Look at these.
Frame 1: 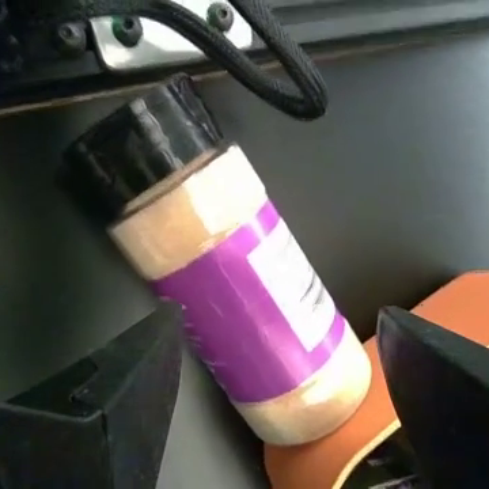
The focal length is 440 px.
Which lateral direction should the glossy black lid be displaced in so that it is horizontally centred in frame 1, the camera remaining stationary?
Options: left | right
right
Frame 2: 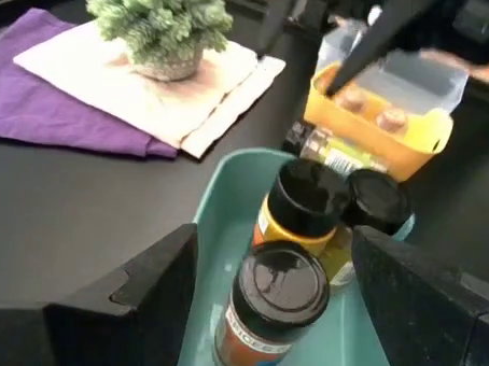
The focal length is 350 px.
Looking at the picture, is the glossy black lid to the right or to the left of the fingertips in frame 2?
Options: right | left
right
